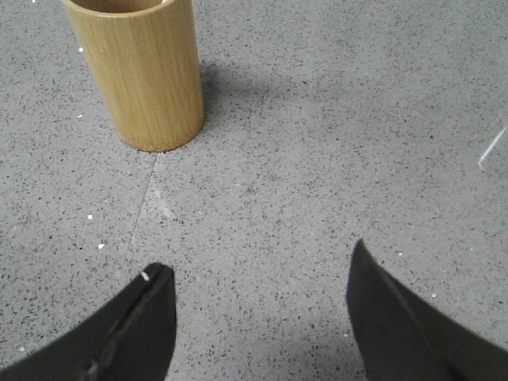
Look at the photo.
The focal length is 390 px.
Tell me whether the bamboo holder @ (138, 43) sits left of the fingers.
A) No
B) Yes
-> B)
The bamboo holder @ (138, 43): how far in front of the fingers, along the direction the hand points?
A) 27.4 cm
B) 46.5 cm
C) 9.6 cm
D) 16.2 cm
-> D)
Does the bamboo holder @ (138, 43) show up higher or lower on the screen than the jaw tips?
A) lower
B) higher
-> B)
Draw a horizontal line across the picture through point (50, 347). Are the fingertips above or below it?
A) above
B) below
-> A)
